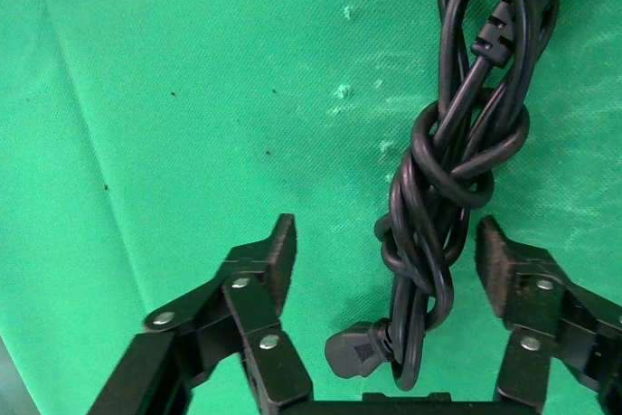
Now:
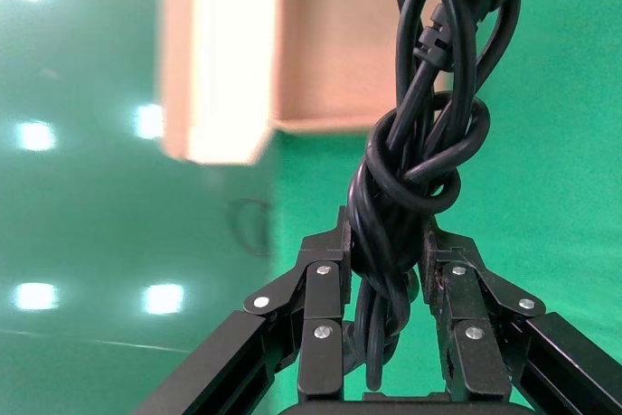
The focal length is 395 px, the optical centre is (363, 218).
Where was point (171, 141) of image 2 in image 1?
out of view
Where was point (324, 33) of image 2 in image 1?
out of view
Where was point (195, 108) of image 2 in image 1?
out of view
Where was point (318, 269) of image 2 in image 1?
on the gripper
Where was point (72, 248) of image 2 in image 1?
out of view
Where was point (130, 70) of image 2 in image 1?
out of view
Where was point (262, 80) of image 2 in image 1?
out of view
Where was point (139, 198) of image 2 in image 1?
out of view
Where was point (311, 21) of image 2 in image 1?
out of view
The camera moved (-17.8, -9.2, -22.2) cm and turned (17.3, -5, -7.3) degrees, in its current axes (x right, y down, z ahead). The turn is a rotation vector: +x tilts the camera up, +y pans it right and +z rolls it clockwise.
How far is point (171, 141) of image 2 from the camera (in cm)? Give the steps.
Same point in image 1: out of view, so can't triangulate
Depth ≈ 55.7 cm
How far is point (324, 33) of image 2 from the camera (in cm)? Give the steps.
Same point in image 1: out of view, so can't triangulate
Depth ≈ 46.7 cm
